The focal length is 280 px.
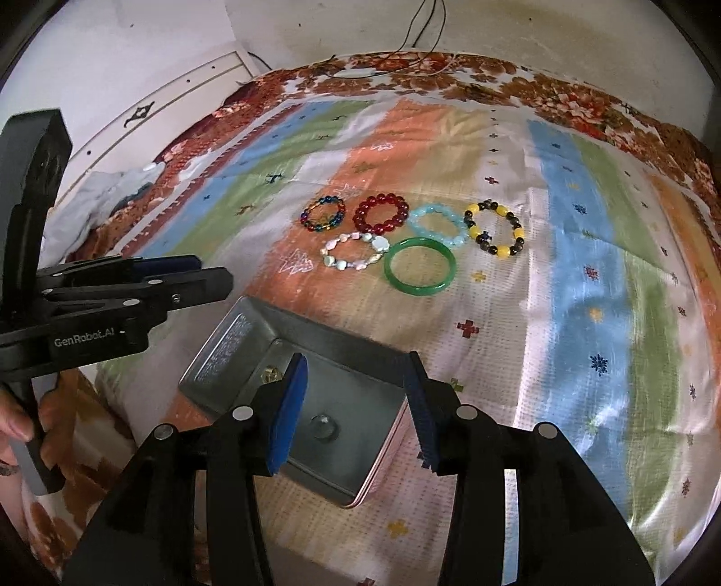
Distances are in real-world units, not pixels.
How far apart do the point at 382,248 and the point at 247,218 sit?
0.21 metres

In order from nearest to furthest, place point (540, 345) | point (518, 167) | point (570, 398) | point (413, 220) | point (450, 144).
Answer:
point (570, 398), point (540, 345), point (413, 220), point (518, 167), point (450, 144)

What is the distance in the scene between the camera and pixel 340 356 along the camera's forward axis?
0.669 ft

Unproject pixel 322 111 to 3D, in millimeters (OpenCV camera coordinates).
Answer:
(-94, -474, 596)

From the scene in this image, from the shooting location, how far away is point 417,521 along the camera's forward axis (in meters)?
0.14

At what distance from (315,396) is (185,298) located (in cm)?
13.3

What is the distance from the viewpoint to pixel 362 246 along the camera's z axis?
0.988ft

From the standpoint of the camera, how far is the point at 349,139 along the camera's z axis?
46.5 centimetres

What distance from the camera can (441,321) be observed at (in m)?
0.24

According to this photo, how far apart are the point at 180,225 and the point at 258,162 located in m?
0.19

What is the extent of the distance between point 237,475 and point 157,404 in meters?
0.25

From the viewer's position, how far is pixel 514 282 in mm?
243

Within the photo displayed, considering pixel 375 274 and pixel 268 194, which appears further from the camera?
pixel 268 194

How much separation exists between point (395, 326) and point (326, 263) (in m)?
0.10

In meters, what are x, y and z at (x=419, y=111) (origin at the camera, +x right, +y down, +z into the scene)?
(0.132, -0.408, 0.506)

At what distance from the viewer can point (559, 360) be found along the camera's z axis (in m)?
0.19

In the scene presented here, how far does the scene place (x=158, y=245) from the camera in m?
0.38

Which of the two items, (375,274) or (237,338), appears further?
(375,274)

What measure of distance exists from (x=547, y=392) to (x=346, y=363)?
16.8cm

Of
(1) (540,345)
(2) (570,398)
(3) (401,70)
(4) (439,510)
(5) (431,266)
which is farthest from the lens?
(3) (401,70)

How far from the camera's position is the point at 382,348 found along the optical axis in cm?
15.8

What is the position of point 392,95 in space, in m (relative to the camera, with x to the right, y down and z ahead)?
(0.088, -0.530, 0.594)

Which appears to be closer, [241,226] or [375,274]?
[375,274]
